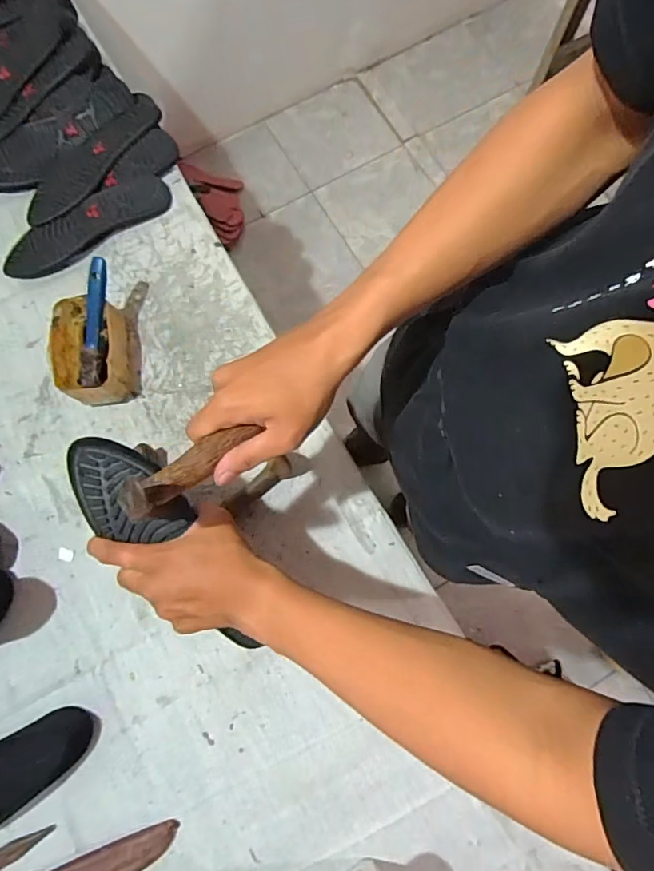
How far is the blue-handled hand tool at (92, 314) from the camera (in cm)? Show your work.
Edges: (99, 256), (89, 387)
Actual span across the line of sight: about 16.4 cm
Span in the image = sqrt((99 - 89)^2 + (387 - 256)^2) = 131 px
Focal length: about 500 px
Distance from the camera = focal length * actual span / span in the image = 500 * 16.4 / 131 = 62.6 cm
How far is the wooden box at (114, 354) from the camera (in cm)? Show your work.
Edges: (84, 296), (84, 404)
Actual span across the line of sight: about 13.8 cm
Span in the image = 404 - 296 = 108 px
Distance from the camera = focal length * actual span / span in the image = 500 * 13.8 / 108 = 63.9 cm
